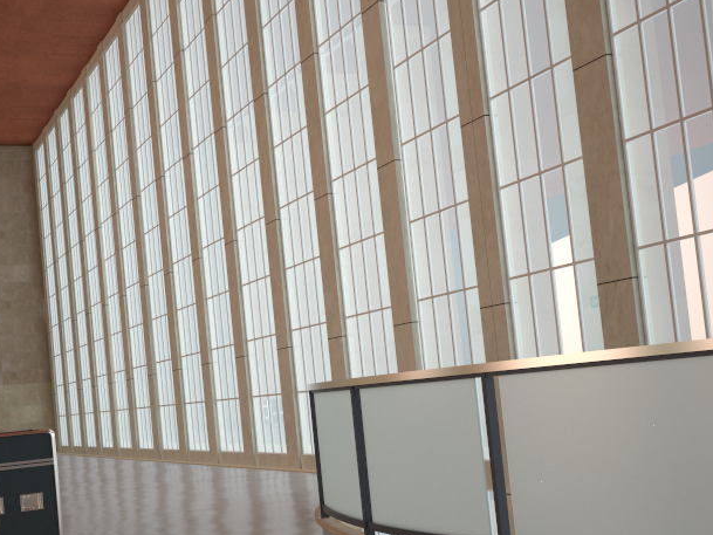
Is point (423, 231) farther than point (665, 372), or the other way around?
point (423, 231)

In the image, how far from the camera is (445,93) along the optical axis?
21.0 metres

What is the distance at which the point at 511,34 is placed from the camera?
19021 mm

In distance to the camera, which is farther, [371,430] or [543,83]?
[543,83]

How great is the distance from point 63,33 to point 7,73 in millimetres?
5444

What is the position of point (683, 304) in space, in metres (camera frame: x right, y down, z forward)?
(4.77, 0.56, 15.54)

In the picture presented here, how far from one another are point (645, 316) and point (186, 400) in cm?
2306

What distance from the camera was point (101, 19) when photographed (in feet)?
137

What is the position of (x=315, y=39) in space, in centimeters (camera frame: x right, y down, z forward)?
(-103, -560, 2590)

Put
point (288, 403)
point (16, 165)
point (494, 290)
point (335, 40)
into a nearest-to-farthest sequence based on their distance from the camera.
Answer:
1. point (494, 290)
2. point (335, 40)
3. point (288, 403)
4. point (16, 165)

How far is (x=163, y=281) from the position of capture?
38.2m

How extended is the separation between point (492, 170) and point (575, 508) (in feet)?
38.3

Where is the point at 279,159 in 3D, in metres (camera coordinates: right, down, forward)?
(-2.11, -2.91, 28.30)

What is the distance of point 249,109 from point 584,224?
48.6 ft

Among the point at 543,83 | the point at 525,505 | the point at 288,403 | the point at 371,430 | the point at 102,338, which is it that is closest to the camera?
the point at 525,505

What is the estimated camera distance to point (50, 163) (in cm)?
5533

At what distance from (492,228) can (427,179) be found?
8.77ft

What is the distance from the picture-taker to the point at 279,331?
2838 cm

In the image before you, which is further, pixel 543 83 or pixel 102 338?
pixel 102 338

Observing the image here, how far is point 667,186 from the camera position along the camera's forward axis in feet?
51.7

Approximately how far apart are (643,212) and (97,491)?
12.6 metres

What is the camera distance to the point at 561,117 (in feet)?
58.6

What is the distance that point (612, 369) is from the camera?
8208mm
